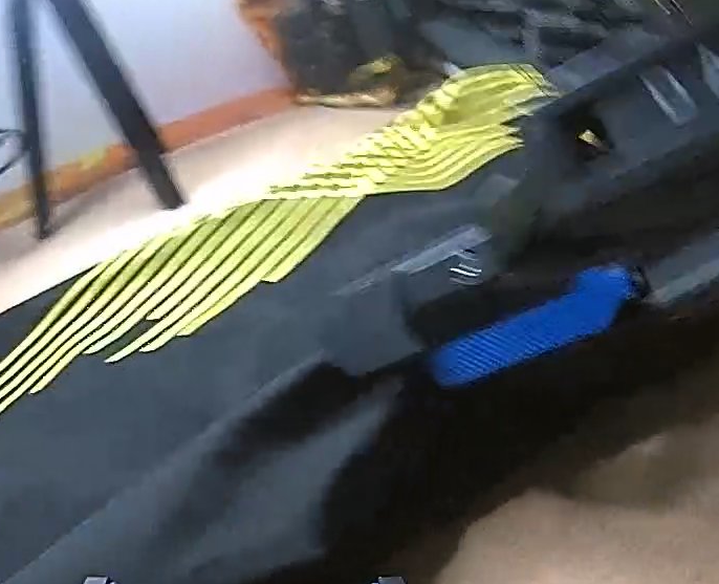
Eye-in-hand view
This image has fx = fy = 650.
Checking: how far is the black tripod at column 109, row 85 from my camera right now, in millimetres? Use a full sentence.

The black tripod at column 109, row 85 has a depth from the camera of 295mm.

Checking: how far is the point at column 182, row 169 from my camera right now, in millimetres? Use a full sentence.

The point at column 182, row 169 has a depth from the camera of 348mm.

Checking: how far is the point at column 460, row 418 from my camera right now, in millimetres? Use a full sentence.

The point at column 460, row 418 has a depth from the camera of 163mm.

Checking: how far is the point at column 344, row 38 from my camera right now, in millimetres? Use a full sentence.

The point at column 344, row 38 has a depth from the camera of 357mm.

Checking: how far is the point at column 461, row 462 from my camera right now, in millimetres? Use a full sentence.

The point at column 461, row 462 has a depth from the camera of 160mm.

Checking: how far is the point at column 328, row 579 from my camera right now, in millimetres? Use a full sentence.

The point at column 328, row 579 has a depth from the camera of 136mm.

